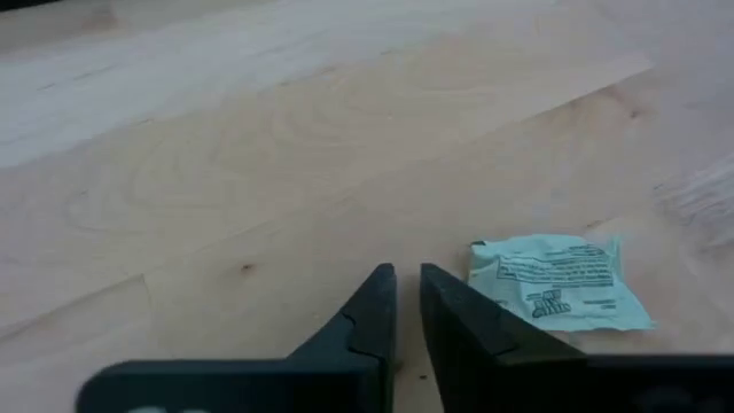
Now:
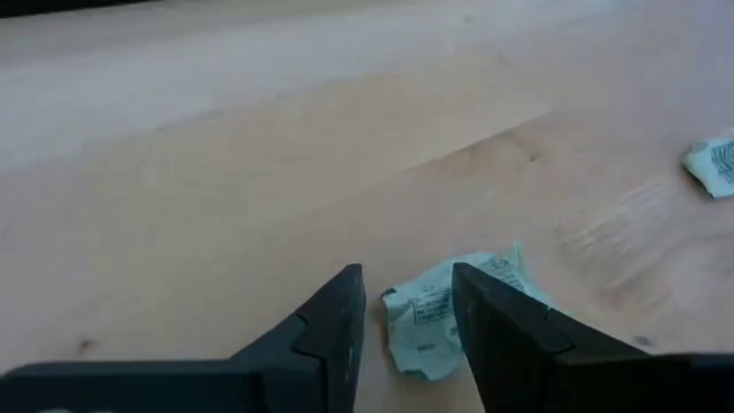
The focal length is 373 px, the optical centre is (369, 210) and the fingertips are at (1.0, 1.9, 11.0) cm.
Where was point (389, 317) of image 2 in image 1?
[473, 264]
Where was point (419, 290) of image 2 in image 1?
[507, 251]
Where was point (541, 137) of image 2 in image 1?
[642, 93]
